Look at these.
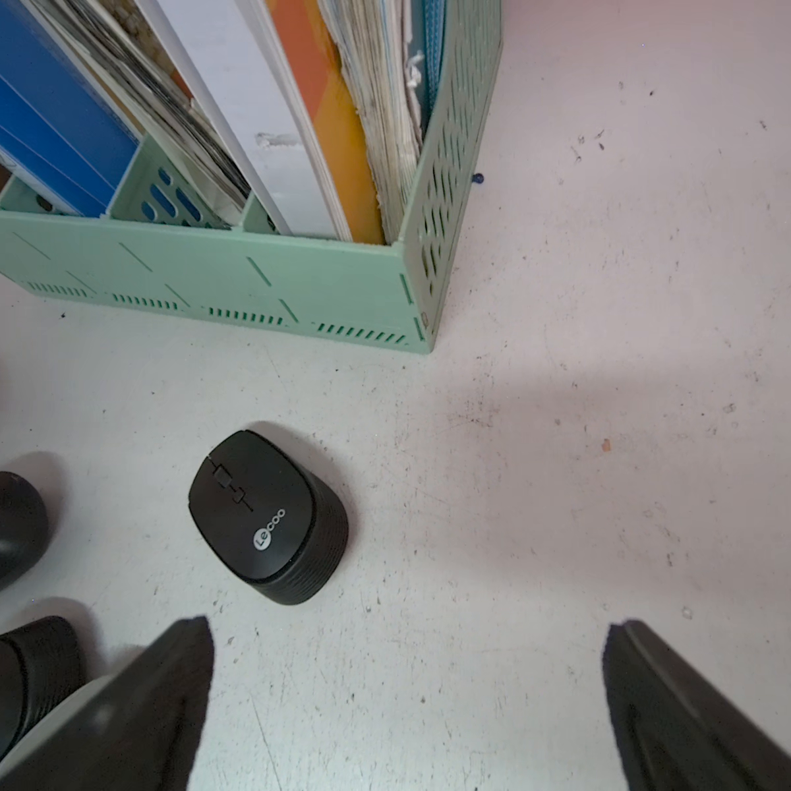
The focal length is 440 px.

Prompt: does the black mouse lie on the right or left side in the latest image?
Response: left

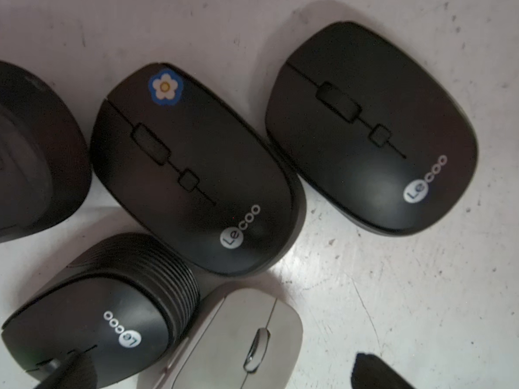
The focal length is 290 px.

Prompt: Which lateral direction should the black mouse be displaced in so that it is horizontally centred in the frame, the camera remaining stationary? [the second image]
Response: left

